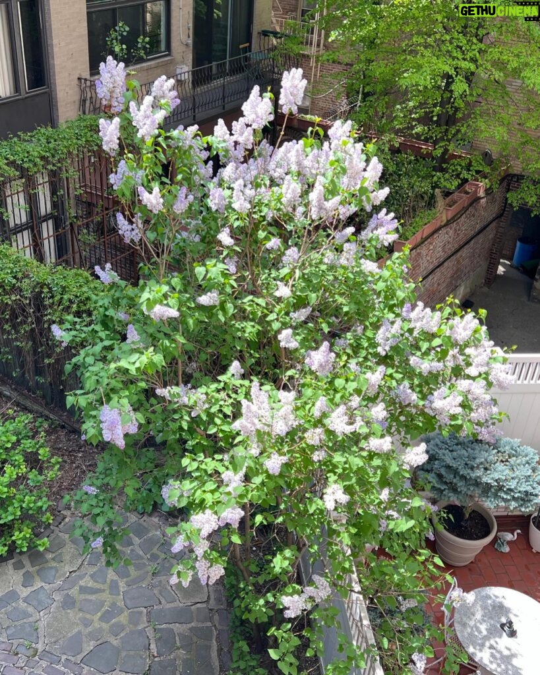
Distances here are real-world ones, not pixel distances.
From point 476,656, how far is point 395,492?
2632 mm

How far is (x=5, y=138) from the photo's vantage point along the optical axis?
10.9 metres

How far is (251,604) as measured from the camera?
524cm

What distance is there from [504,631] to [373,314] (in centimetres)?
343

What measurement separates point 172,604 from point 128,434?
2432mm

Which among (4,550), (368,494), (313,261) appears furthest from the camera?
(4,550)

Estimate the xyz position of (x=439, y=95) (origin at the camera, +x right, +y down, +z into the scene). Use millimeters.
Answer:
(2839, -4049, 11492)

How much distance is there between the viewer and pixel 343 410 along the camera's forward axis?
4184mm

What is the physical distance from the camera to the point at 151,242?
18.5 feet

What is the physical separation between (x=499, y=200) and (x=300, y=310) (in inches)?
406

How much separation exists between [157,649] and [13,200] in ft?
22.8

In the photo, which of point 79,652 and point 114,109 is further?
point 79,652

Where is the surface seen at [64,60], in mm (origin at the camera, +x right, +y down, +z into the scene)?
(-3426, -4633, 11461)

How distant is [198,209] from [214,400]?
170 centimetres

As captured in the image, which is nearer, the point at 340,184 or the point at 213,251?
the point at 340,184

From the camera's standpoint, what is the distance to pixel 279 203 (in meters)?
5.21

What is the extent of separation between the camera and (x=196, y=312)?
5.06 m

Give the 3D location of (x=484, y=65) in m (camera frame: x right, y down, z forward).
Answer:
(3.47, -4.40, 11.11)

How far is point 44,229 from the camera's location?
38.1ft

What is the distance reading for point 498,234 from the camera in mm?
14719

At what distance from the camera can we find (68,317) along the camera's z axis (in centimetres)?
579

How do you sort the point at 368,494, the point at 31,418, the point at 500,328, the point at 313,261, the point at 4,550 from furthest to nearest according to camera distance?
the point at 500,328, the point at 31,418, the point at 4,550, the point at 313,261, the point at 368,494

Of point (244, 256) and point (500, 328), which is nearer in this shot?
point (244, 256)
